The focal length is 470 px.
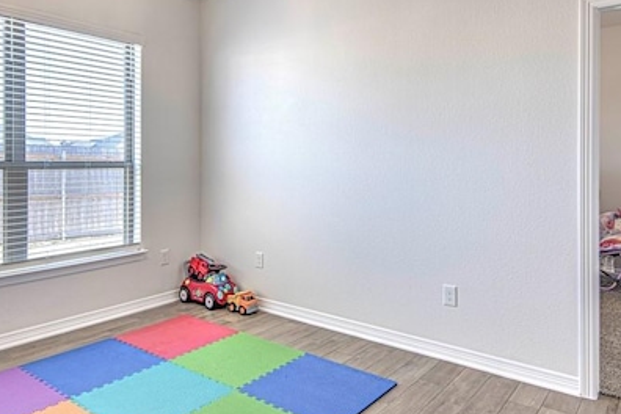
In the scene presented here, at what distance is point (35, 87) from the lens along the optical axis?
3228 mm

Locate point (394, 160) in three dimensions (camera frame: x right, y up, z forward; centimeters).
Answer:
(57, 33, 325)

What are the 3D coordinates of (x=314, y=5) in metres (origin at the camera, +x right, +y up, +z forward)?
(0.03, 1.56, 3.52)

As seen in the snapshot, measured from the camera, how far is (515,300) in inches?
113

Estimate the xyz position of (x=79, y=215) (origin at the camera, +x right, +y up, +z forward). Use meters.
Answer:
(-1.77, -0.06, 3.60)

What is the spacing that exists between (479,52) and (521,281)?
1380 mm

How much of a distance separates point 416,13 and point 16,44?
8.92 ft

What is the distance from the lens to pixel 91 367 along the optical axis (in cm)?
293

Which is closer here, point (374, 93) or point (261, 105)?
point (374, 93)

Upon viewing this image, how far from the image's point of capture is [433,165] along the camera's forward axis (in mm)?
3087

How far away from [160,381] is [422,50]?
8.44ft

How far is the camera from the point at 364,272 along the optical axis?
348cm

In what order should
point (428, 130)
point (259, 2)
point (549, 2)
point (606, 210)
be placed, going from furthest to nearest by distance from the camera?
point (606, 210), point (259, 2), point (428, 130), point (549, 2)

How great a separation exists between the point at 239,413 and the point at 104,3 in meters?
3.08

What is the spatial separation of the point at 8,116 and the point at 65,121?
39cm

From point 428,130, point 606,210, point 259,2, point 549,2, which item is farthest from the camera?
point 606,210

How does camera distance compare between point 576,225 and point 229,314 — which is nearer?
point 576,225

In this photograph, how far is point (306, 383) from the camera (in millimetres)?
2766

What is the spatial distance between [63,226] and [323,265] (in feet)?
6.47

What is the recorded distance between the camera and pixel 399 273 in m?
3.31

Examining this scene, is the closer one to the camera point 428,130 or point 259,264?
point 428,130

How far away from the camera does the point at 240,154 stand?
4156 millimetres

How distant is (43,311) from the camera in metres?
3.39
